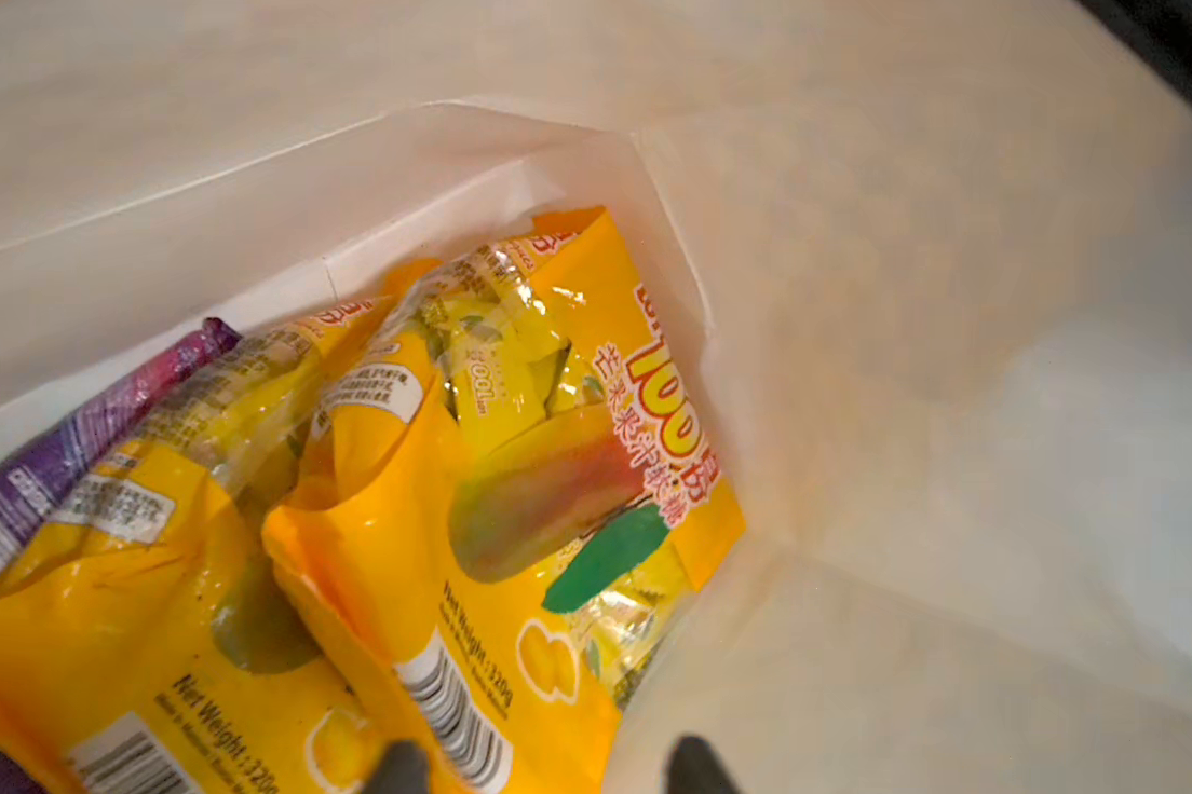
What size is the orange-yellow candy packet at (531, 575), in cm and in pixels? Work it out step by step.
Real size ≈ 14.1 cm
Edges: (400, 305), (612, 743)
Size in the image = √((612 - 400)² + (743 - 305)²) = 487 px
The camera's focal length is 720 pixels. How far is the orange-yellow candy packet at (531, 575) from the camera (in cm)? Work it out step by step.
Distance = focal length · real size / size in the image = 720 · 14.1 / 487 = 20.8 cm
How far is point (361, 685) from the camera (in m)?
0.172
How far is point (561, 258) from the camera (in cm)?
21.3
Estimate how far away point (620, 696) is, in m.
0.230
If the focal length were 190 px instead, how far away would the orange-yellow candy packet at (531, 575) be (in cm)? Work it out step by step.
Distance = focal length · real size / size in the image = 190 · 14.1 / 487 = 5.5 cm
